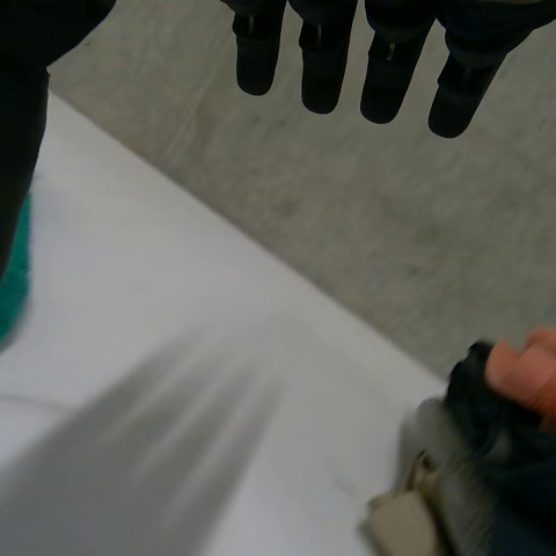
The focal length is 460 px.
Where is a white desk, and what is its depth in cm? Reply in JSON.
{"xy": [156, 345], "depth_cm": 33.1}
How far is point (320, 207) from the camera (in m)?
0.671
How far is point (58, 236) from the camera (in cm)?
37.8
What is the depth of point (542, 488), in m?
0.217
